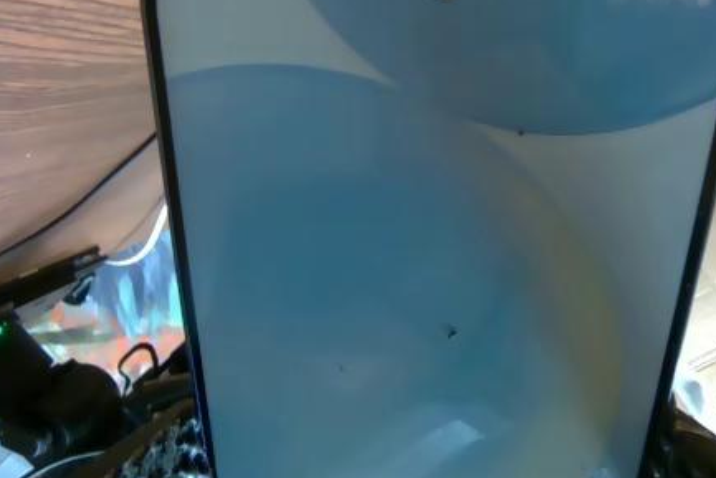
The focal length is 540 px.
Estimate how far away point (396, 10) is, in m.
0.067
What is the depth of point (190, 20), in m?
0.067
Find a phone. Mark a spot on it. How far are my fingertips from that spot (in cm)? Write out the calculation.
Where the fingertips would meet: at (431, 427), depth ~ 9.5 cm
Phone: at (443, 103), depth ~ 7.0 cm
Ahead = object depth - fingertip depth = 7.0 - 9.5 = -2.5 cm
Right of the fingertips ~ 0.2 cm
Down from the fingertips ~ -5.1 cm
Distance = sqrt(ahead**2 + right**2 + down**2) = sqrt((-2.5)**2 + 0.2**2 + (-5.1)**2) = 5.7 cm
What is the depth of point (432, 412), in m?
0.086
